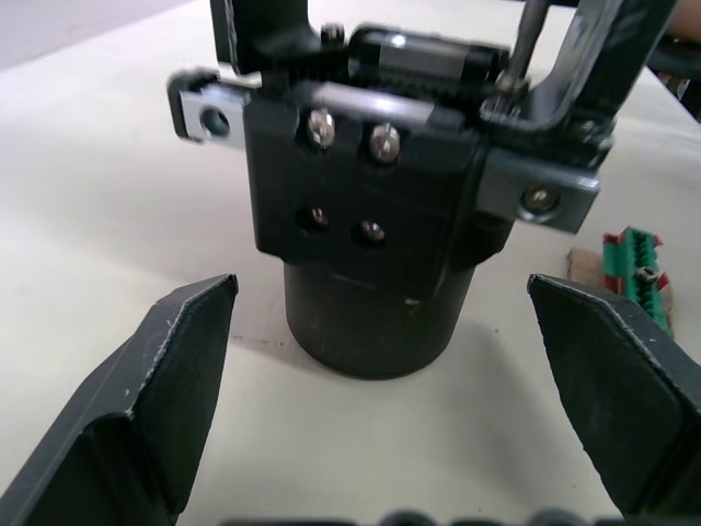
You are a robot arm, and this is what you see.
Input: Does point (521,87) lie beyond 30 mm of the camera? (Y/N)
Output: Y
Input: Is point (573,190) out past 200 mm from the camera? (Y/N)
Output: N
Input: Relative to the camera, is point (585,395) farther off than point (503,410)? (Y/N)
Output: N
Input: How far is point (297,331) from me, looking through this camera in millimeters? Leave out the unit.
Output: 109
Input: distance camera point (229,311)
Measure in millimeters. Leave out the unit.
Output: 104
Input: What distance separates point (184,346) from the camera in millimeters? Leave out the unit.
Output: 72
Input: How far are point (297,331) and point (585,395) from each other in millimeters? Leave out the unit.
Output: 65
